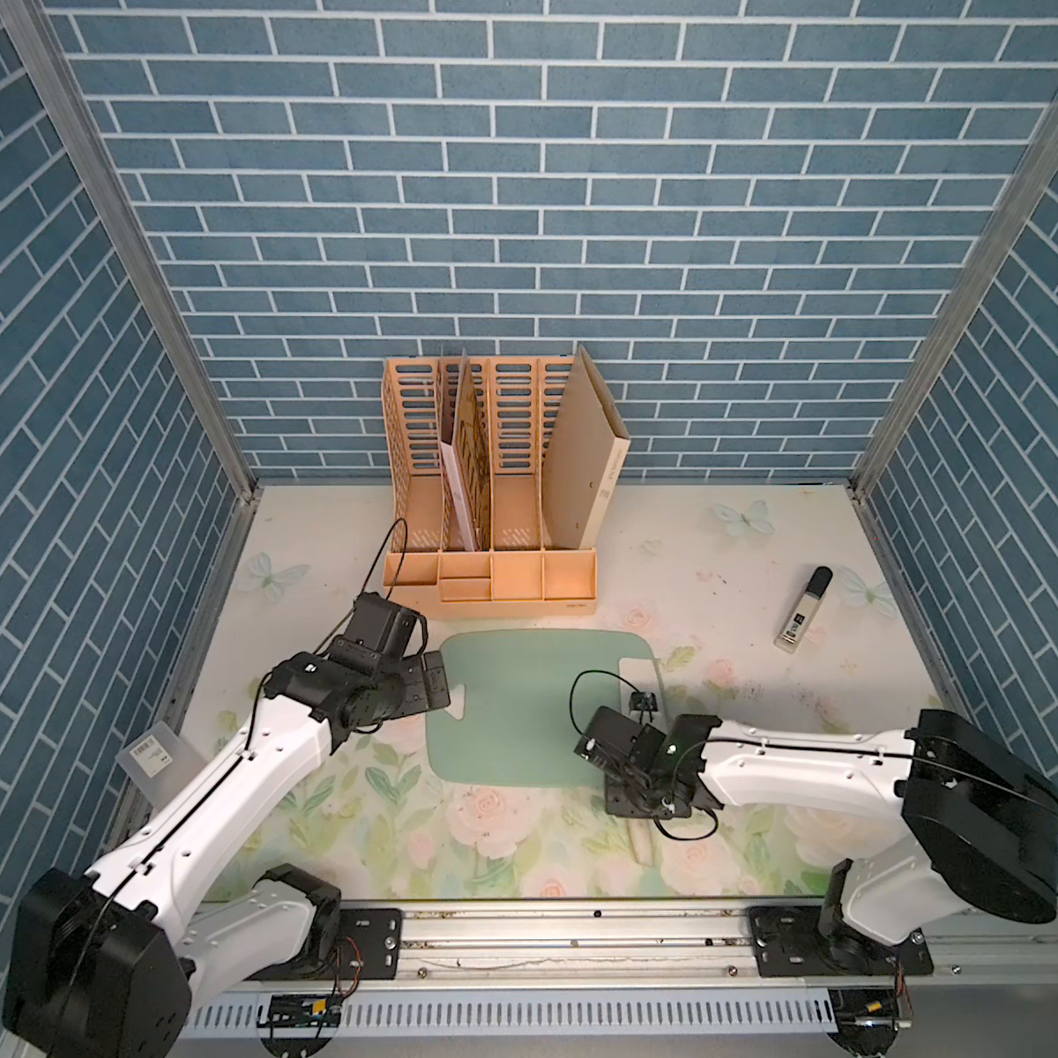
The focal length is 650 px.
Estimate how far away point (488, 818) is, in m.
0.849
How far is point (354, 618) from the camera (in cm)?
63.4
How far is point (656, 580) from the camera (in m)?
1.103
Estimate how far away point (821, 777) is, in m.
0.512
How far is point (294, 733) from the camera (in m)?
0.519
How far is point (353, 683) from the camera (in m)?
0.567
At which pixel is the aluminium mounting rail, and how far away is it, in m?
(668, 978), 0.742 m
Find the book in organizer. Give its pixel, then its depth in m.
(464, 460), 0.911 m
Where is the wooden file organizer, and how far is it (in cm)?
(468, 491), 95.2 cm
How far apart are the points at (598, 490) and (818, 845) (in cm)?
54.6
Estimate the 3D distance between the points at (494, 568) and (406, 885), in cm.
44.7
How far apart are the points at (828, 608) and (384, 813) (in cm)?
75.4
